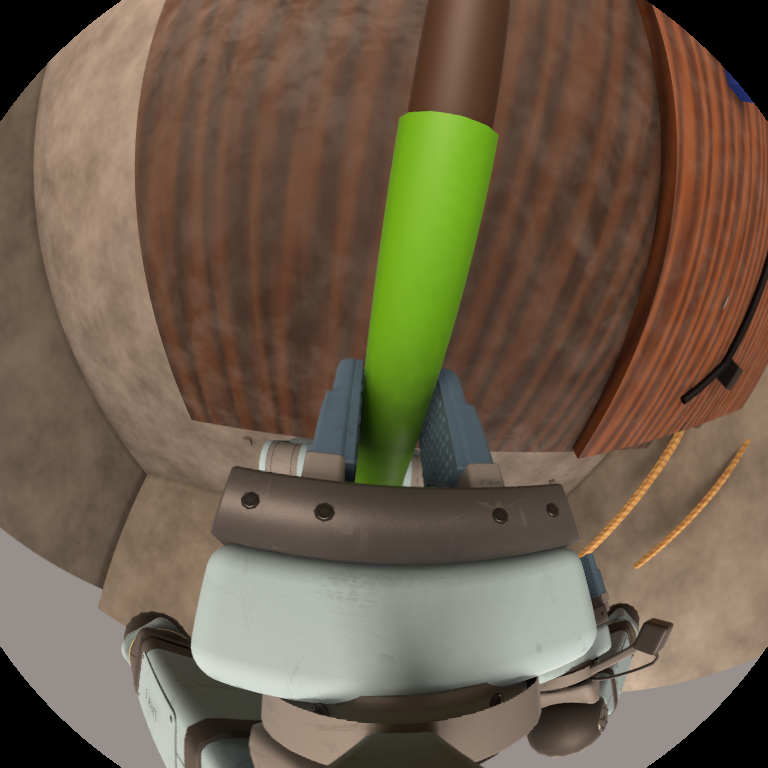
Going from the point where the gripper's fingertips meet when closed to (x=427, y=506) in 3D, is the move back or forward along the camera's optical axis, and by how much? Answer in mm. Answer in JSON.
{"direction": "back", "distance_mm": 69}

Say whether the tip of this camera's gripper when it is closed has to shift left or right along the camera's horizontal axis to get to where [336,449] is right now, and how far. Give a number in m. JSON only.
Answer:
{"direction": "left", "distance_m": 0.018}

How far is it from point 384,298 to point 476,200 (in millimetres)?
41

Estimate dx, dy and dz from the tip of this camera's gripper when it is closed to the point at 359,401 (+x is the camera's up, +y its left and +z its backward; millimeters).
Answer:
(-1, 13, 33)

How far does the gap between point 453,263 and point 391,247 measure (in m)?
0.018

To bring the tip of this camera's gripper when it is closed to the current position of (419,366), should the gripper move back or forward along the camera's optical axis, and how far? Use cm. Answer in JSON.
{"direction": "back", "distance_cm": 3.7}

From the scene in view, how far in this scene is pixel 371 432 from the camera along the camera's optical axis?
0.119m

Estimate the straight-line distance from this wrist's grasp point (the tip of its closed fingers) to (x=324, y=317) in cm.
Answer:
19.6

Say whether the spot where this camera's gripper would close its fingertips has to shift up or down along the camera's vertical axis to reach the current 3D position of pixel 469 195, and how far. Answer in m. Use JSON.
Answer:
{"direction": "up", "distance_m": 0.056}

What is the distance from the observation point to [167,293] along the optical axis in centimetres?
26.4

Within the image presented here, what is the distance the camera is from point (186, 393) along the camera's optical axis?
14.51 inches

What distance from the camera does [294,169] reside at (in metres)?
0.195

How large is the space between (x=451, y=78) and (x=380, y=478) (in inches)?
6.31

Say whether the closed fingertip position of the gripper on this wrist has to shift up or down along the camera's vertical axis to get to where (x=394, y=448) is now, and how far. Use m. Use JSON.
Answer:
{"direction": "down", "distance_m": 0.023}

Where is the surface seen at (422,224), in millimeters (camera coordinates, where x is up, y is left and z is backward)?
(42, -10, -66)

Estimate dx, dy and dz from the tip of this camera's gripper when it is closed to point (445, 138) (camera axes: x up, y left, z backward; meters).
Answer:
(0.067, -0.011, 0.081)

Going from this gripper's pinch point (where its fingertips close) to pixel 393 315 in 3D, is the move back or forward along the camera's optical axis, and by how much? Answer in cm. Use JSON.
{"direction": "back", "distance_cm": 4.7}

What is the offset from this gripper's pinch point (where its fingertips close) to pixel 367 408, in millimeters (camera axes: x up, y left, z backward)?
(-4, 11, 17)

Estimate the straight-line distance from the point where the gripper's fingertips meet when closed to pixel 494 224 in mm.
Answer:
215

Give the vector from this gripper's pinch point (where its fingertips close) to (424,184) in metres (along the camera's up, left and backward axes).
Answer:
(0.057, -0.006, 0.072)
